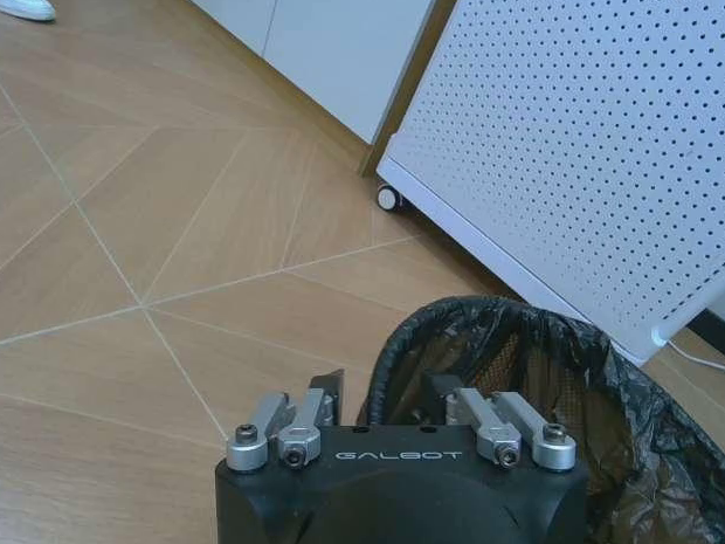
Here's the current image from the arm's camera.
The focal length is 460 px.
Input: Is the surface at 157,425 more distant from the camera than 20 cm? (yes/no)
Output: Yes.
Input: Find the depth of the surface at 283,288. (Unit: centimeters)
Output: 62.7 cm.
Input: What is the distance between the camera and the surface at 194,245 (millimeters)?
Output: 624 mm.
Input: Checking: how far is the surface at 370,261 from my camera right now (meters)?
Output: 0.758 m.
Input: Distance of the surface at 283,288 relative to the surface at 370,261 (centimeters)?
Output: 18.2 cm.
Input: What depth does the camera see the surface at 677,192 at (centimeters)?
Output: 57.5 cm.
